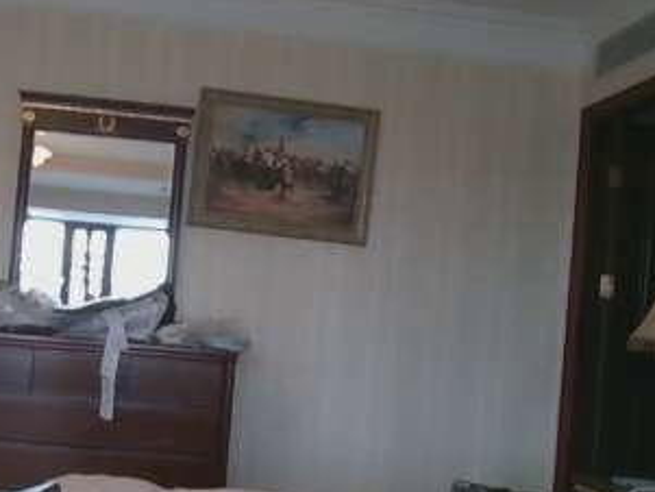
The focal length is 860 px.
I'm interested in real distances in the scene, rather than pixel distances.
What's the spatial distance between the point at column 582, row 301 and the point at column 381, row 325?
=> 91 centimetres
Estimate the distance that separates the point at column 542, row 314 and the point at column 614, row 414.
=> 54 centimetres
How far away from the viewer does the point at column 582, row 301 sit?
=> 404 centimetres
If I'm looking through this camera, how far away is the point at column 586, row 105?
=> 420 centimetres
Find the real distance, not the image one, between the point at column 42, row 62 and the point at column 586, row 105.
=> 248 centimetres
